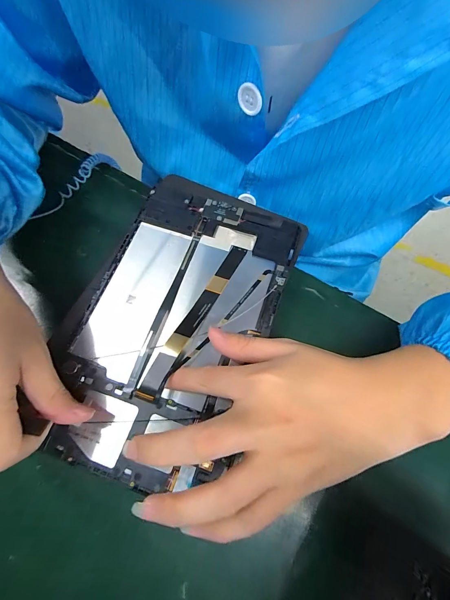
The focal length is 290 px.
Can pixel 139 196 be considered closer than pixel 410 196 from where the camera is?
No

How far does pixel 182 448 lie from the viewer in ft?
0.475

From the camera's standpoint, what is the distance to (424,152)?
0.191 m

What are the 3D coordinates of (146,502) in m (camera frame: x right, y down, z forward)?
(-0.043, 0.110, 0.157)

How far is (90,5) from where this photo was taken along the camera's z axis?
19.4 cm

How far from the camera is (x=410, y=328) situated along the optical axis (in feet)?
0.741

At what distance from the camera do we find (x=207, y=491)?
5.70 inches

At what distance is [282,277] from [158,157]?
0.589 feet

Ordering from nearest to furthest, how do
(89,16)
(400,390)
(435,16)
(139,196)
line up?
1. (435,16)
2. (400,390)
3. (89,16)
4. (139,196)

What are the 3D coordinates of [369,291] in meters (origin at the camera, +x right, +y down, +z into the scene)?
(0.209, -0.013, 0.420)

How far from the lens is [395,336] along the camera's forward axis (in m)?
0.252

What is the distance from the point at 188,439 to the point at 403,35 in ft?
0.727

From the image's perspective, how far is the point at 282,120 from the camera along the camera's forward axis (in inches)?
8.34

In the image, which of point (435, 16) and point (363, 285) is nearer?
point (435, 16)

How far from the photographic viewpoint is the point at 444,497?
21.6 centimetres

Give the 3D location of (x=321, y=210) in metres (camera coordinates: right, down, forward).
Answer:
(0.088, -0.081, 0.262)

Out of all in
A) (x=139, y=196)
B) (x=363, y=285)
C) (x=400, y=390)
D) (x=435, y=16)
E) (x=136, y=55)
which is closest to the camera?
(x=435, y=16)

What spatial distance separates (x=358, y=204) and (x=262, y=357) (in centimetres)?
15.1

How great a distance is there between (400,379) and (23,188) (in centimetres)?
32.0

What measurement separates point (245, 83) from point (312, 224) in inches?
5.11

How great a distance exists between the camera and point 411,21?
133mm

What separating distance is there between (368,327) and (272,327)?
0.092m
